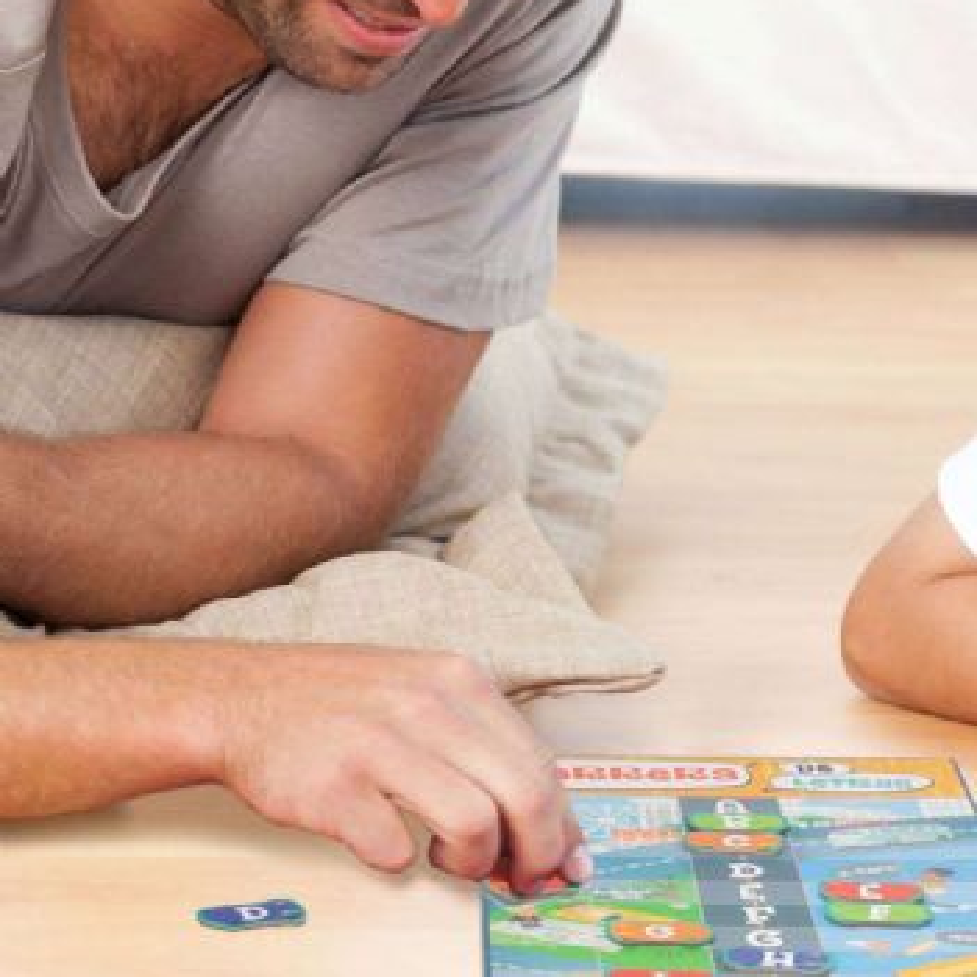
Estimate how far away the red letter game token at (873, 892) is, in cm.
146.0
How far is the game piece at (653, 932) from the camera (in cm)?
141.4
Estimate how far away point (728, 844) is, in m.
1.494
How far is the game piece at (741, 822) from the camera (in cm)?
151.3
